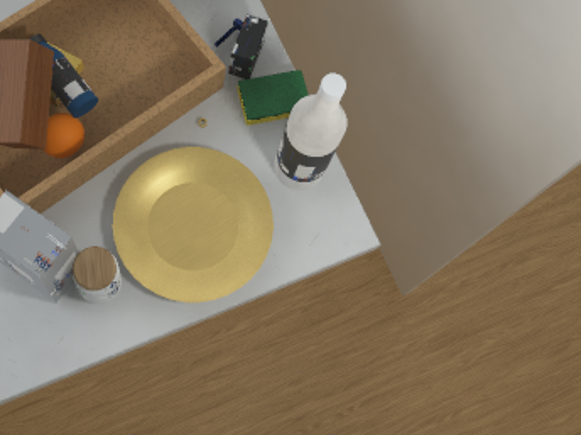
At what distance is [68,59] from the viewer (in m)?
1.292

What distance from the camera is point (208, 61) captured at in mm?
1281

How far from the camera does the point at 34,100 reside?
117.5cm

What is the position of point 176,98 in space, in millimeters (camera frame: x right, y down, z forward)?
(-166, -172, 1252)

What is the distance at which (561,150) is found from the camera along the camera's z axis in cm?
132.1

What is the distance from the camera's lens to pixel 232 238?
1.279m

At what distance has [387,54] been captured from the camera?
5.781 ft

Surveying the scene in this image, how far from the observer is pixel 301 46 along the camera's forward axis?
2245mm

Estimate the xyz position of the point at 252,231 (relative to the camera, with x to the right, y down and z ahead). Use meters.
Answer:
(-0.056, 0.020, 1.278)

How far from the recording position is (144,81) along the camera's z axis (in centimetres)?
133.0

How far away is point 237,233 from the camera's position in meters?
1.282
